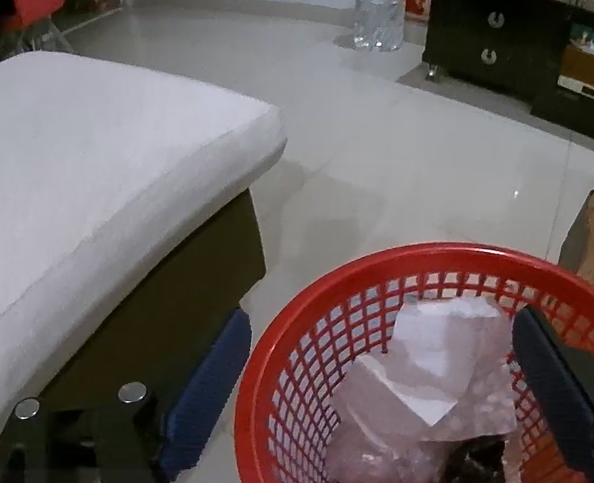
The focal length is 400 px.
> Determine whether the surface at (534,191) is located at a distance greater than 40 centimeters from the camera. Answer yes or no.
Yes.
> So how far away from us is the surface at (583,183) in this picture in centimetres?
95.6 centimeters.
> Please tell me the depth of the surface at (560,99) as seen from the camera. (Unit: centimetres)
113.3 centimeters.
> Need depth of the surface at (411,449) from the camera. (Unit: centimetres)
21.9 centimeters.
> Determine the distance from the surface at (174,442) to the surface at (141,149). (Unit: centimetres)
36.3 centimeters.
